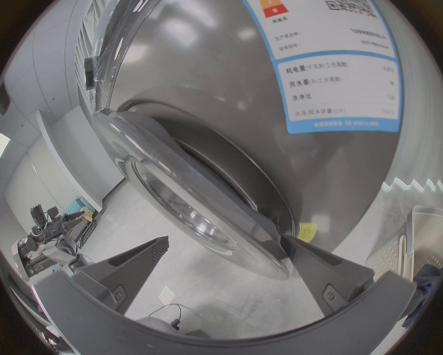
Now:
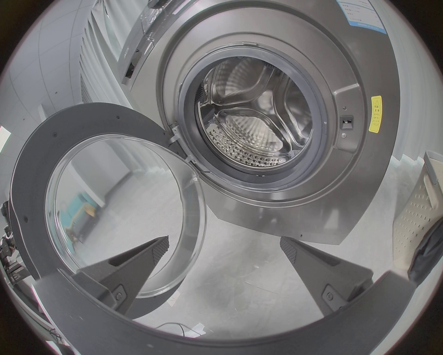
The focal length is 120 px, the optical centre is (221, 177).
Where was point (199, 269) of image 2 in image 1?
[180, 281]
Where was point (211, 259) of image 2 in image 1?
[191, 274]
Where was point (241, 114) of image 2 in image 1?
hidden
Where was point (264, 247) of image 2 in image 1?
[235, 269]
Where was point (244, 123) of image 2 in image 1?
hidden
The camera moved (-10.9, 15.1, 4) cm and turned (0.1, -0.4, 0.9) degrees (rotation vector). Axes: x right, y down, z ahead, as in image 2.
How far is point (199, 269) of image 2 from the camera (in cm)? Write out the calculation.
In image 1: (180, 281)
Lens distortion: too large to triangulate
Depth ≈ 48.6 cm
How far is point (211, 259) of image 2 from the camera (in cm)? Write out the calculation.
In image 1: (191, 274)
Lens distortion: too large to triangulate
Depth ≈ 50.7 cm
